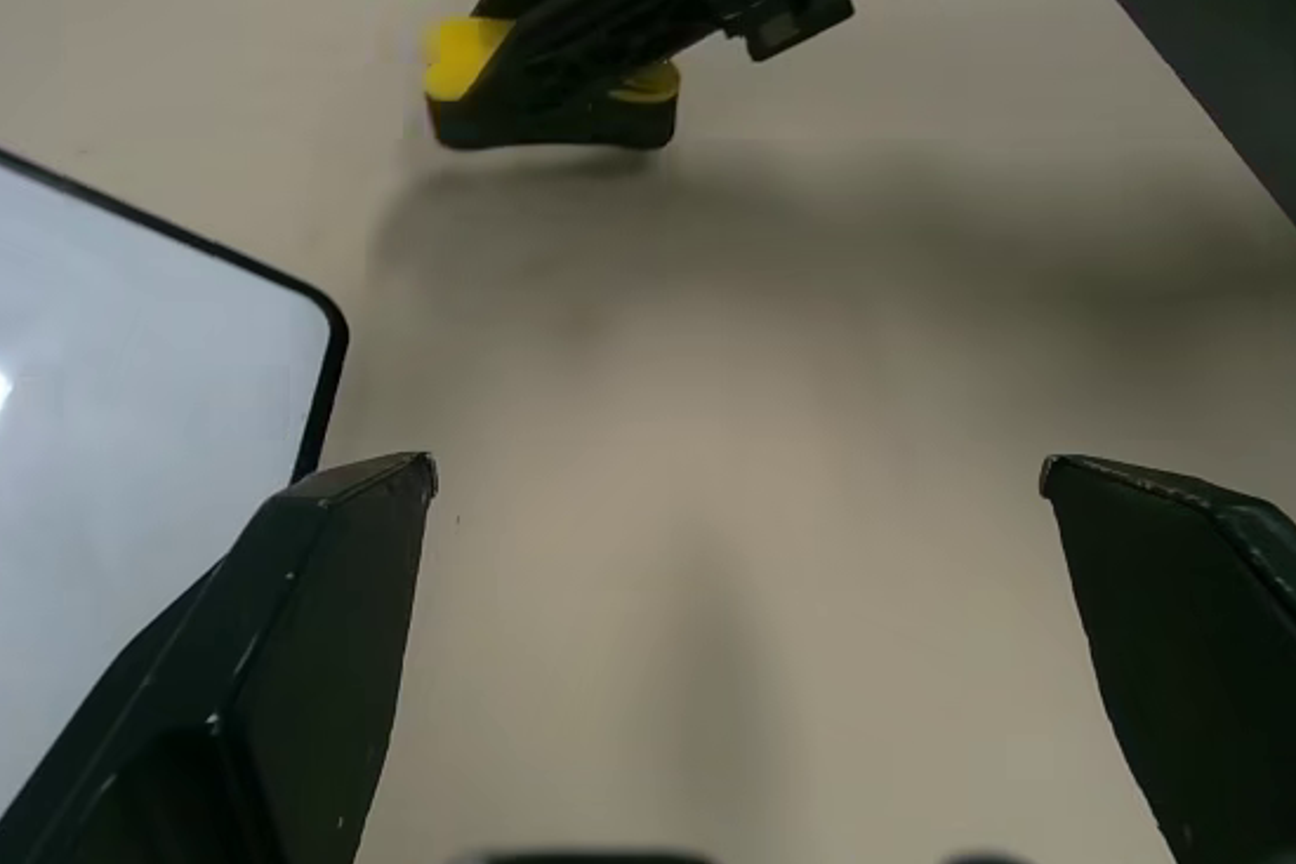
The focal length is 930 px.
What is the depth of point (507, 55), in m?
0.23
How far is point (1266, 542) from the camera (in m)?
0.07
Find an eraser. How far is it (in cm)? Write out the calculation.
Location: (472, 57)
Edges: (426, 95), (479, 16)
Apparent span = √((479 − 426)² + (95 − 16)²) = 95 px
Physical span ≈ 2.6 cm
Depth = focal length × physical span ÷ apparent span = 930 × 2.6 ÷ 95 = 25.5 cm
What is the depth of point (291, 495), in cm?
7.8
